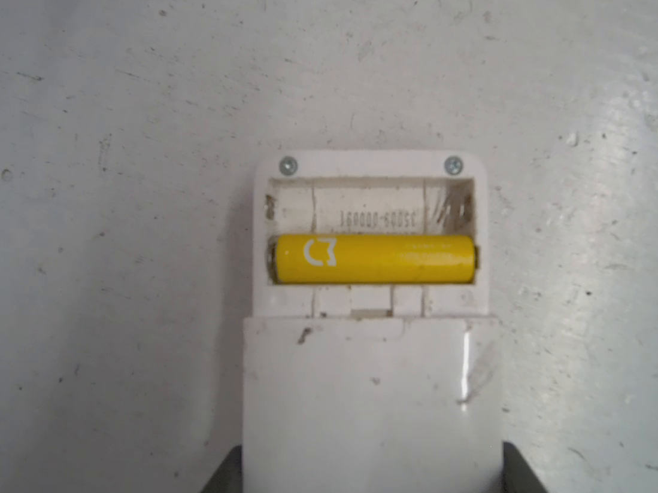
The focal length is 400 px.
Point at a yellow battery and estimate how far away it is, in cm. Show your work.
Pixel: (306, 258)
Edge pixels: (269, 259), (475, 259)
Size in the image = 475 - 269 = 206 px
True size: about 4.8 cm
Distance from the camera = focal length * true size / size in the image = 400 * 4.8 / 206 = 9.3 cm
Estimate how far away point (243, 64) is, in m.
0.12
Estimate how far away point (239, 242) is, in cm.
11.8
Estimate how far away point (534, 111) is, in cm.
11.4
